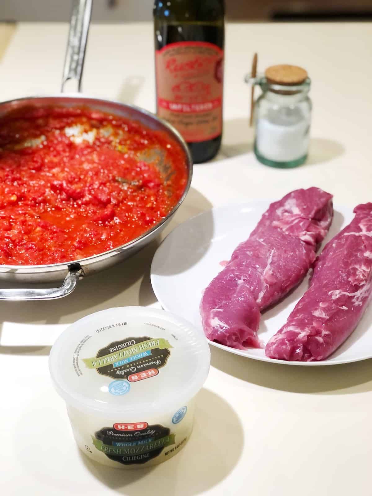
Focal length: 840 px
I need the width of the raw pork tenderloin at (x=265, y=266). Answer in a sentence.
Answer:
My estimate is 5.8 cm.
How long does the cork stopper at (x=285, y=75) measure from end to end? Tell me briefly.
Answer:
About 4.4 cm, I think.
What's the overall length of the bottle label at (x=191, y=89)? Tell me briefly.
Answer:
Best guess, 10.6 cm.
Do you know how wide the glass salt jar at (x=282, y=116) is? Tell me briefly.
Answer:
Something like 5.9 cm.
